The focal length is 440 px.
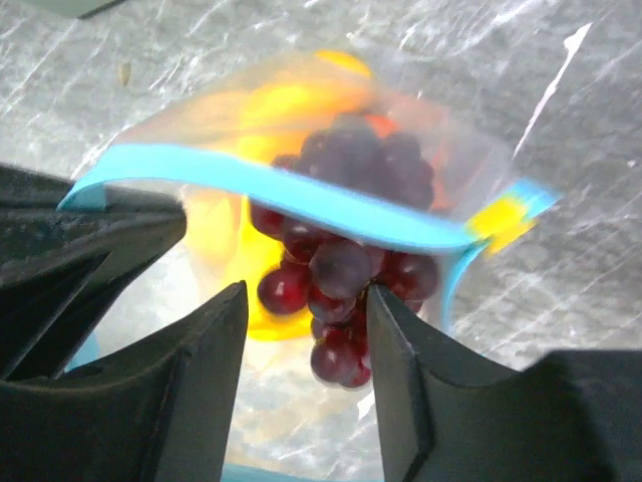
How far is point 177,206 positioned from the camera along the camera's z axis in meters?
0.15

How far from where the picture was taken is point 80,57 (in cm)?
39.2

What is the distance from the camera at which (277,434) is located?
361 mm

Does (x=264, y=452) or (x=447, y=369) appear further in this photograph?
(x=264, y=452)

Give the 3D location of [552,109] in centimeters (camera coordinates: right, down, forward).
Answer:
(16.1, -9.1, 29.8)

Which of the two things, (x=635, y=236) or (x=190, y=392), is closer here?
(x=190, y=392)

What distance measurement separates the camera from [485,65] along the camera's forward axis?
0.31m

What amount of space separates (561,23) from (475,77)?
0.07 meters

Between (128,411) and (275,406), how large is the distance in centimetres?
32.1

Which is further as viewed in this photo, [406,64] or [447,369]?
[406,64]

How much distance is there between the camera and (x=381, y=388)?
11.1cm

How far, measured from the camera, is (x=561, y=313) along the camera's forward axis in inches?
11.92

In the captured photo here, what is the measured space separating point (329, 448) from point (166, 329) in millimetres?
292

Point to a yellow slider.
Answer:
[499,216]

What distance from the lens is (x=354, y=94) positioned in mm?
328

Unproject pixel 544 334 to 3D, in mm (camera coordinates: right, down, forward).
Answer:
(158, 66, 306)

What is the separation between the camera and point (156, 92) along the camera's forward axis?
0.37 metres

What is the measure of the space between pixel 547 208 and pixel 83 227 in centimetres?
29.3
